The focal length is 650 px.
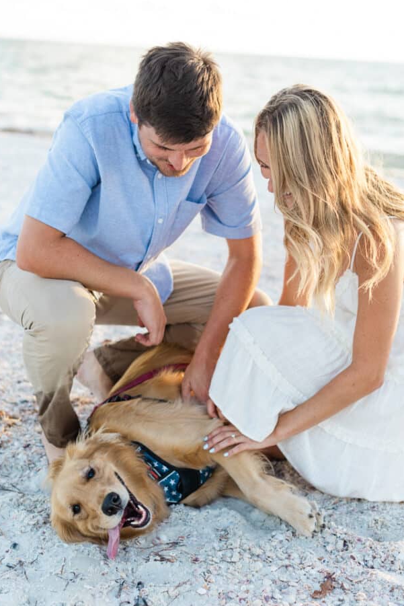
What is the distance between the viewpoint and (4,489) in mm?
2518

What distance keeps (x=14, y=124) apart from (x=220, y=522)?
12.3 m

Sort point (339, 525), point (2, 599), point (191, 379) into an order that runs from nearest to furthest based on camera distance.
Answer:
1. point (2, 599)
2. point (339, 525)
3. point (191, 379)

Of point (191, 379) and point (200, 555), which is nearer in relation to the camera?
point (200, 555)

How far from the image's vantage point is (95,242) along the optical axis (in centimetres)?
261

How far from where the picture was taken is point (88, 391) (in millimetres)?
3403

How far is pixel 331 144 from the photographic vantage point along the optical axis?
2.10m

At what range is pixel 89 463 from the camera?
2464 millimetres

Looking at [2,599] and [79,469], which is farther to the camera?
[79,469]

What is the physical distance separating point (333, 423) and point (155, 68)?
1.40m

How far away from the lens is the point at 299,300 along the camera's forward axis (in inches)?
106

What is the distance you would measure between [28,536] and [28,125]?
12215 mm

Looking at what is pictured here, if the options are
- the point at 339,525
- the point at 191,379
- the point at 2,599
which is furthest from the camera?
the point at 191,379

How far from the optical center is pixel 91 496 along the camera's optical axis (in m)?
2.34

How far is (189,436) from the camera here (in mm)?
2590

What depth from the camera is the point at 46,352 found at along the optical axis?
8.11 ft

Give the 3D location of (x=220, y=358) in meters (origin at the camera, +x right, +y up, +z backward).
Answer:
(0.07, -0.22, -2.52)

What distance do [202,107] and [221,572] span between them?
150 cm

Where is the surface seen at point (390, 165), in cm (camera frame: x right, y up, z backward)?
(312, 226, -1072)

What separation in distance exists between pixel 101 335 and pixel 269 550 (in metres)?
2.02

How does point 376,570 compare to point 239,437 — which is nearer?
point 376,570

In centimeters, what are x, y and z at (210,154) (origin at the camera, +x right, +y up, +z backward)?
(3, 60, -260)

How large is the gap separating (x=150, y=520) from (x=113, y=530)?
0.16 m
